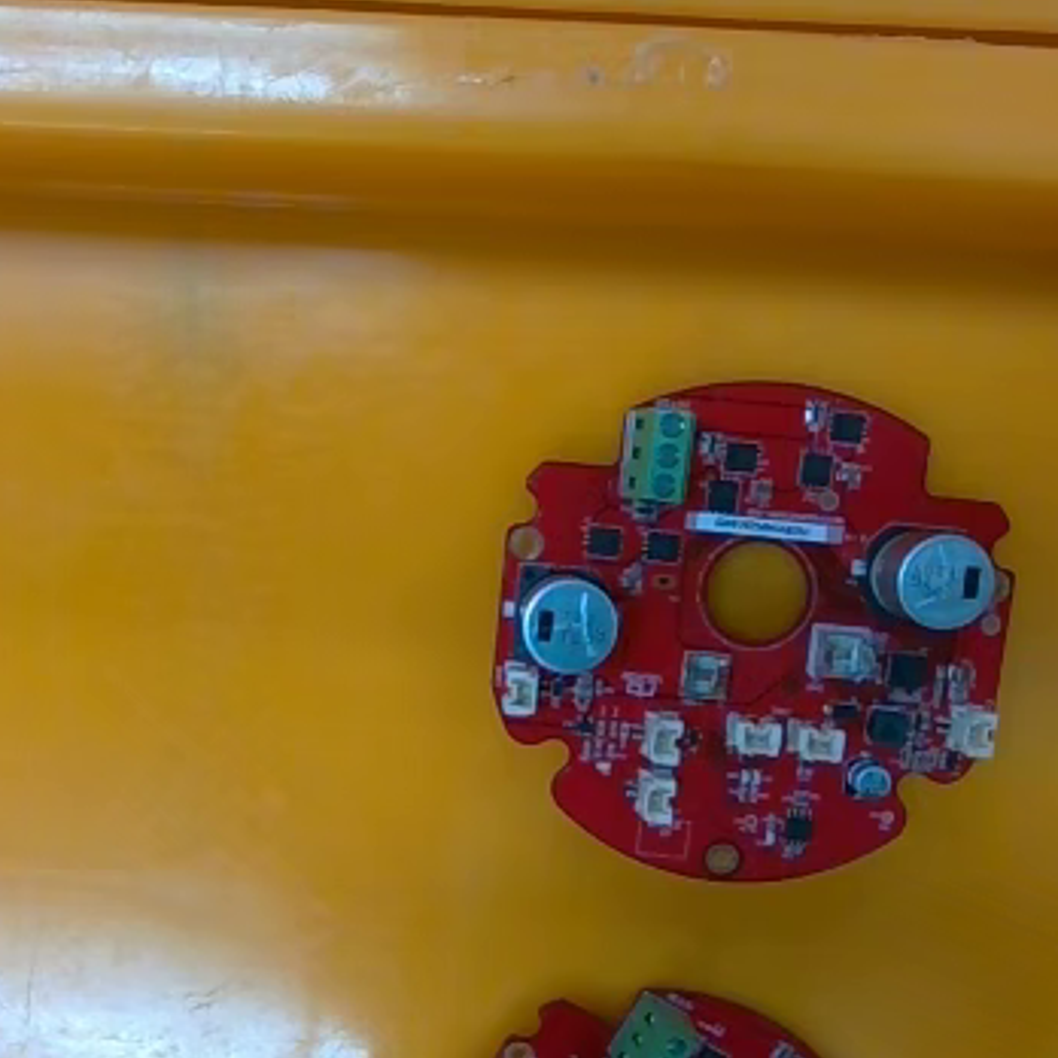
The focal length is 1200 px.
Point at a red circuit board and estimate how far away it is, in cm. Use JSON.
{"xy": [934, 706], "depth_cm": 21.7}
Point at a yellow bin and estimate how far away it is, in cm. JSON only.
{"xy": [144, 299], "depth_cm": 21.4}
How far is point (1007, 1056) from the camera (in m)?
0.250
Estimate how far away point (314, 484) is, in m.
0.222
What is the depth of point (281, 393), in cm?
21.8
